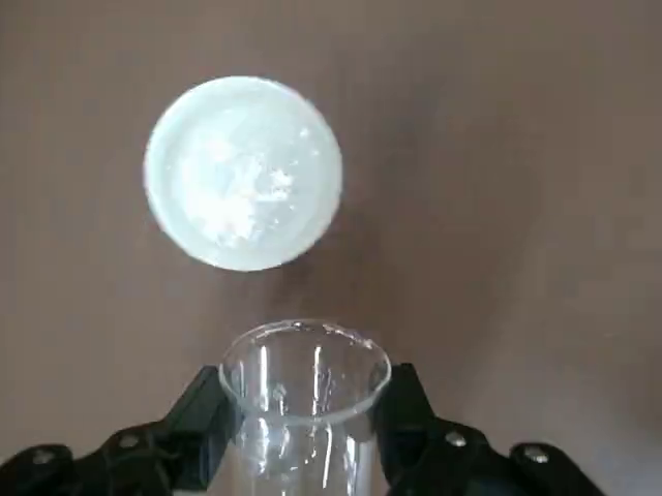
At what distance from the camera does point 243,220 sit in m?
0.263

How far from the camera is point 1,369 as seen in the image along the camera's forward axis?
29.0 cm

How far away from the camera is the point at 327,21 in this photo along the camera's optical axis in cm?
28.5

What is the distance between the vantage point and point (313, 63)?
28.8 centimetres

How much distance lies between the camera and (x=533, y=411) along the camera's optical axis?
0.358 meters

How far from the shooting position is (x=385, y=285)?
320 millimetres

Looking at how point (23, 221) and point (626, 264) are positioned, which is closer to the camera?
point (23, 221)

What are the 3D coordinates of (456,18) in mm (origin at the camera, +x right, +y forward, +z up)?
(92, 297, 176)

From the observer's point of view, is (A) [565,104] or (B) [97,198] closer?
(B) [97,198]

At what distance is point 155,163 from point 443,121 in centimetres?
20.9

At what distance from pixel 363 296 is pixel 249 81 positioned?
17.6cm

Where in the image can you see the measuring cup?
(305, 397)

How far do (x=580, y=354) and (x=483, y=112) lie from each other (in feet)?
0.761

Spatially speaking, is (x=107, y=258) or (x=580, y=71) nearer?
(x=107, y=258)

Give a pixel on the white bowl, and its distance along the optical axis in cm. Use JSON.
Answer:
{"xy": [243, 172], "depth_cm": 26.4}

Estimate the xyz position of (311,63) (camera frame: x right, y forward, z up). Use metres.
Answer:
(-0.016, 0.288, 0.137)

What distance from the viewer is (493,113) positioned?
1.023ft

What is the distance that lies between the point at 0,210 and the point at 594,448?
1.742 feet

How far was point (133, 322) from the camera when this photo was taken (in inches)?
11.72
